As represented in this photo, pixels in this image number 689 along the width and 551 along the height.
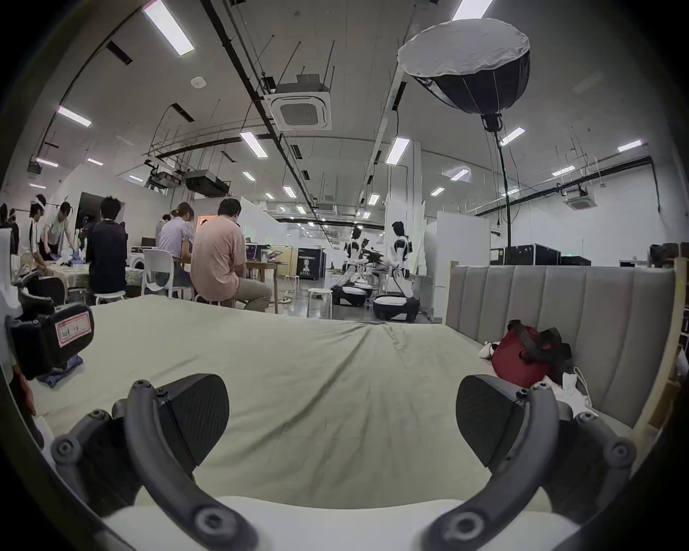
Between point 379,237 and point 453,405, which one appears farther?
point 379,237

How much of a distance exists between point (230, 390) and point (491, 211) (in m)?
8.889

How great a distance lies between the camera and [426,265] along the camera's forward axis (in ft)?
11.573

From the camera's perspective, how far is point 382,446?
25.9 centimetres

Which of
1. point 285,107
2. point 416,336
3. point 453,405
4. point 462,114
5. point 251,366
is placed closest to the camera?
point 453,405

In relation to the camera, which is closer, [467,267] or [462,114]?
[467,267]

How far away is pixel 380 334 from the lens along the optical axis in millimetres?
875

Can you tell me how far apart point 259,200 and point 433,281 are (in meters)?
7.149

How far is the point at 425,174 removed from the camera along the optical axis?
20.215 feet

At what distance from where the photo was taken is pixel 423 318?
315.9 centimetres

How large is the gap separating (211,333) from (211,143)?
18.408 feet

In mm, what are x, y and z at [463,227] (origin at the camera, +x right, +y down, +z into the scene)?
(1876, -758, 2839)

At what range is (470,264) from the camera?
2.859 m

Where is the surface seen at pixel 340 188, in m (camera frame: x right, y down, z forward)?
(-0.175, -3.565, 7.868)

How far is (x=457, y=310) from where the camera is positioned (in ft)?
3.118

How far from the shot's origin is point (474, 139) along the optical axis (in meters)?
4.378

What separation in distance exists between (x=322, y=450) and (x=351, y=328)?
707mm

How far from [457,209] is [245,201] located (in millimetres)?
7848

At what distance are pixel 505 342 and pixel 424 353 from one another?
0.290m

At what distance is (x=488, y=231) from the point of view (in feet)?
9.079

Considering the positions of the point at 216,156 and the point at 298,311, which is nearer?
the point at 298,311

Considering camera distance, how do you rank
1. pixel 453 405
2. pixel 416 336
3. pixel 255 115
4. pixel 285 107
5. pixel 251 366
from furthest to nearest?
pixel 255 115
pixel 285 107
pixel 416 336
pixel 251 366
pixel 453 405

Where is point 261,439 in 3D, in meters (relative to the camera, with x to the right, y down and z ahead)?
(-0.135, 0.265, 0.244)
